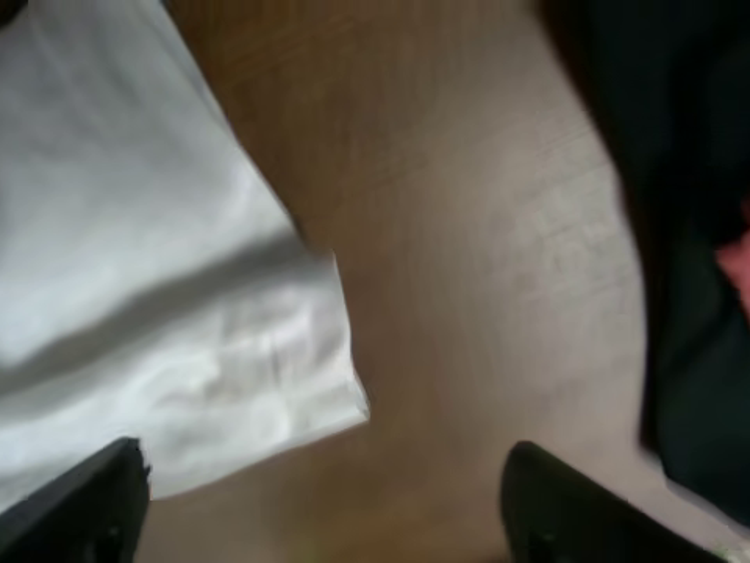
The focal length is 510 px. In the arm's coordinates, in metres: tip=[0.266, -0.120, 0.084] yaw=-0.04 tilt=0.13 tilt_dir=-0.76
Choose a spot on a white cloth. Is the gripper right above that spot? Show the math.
White cloth: at (83, 297)
Going straight down, the gripper lands at: (298, 253)
Error right in the picture ≈ -0.075 m
Error up in the picture ≈ -0.014 m
Picture right, in the arm's axes = (cos(yaw), sin(yaw)) = (cos(-0.04), sin(-0.04)) = (0.999, -0.040)
Picture up, in the arm's axes = (-sin(yaw), cos(yaw)) = (0.040, 0.999)
Move = error right · picture right + error up · picture up = -0.075 · (0.999, -0.040) + (-0.014) · (0.040, 0.999) = (-0.075, -0.011) m
Goal = tip + move = (0.266, -0.120) + (-0.075, -0.011) = (0.191, -0.131) m
Distance to move = √((-0.075)² + (-0.011)²) = 0.076 m
Lined up (within 0.02 m)? 0.076 ≥ 0.02, so no
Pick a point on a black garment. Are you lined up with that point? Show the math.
Black garment: at (700, 71)
Going straight down, the gripper lands at: (298, 253)
Error right in the picture ≈ 0.110 m
Error up in the picture ≈ 0.059 m
Picture right, in the arm's axes = (cos(yaw), sin(yaw)) = (cos(-0.04), sin(-0.04)) = (0.999, -0.040)
Picture up, in the arm's axes = (-sin(yaw), cos(yaw)) = (0.040, 0.999)
Move = error right · picture right + error up · picture up = 0.110 · (0.999, -0.040) + 0.059 · (0.040, 0.999) = (0.112, 0.055) m
Goal = tip + move = (0.266, -0.120) + (0.112, 0.055) = (0.378, -0.065) m
Distance to move = √(0.112² + 0.055²) = 0.125 m
Lined up (within 0.02 m)? 0.125 ≥ 0.02, so no
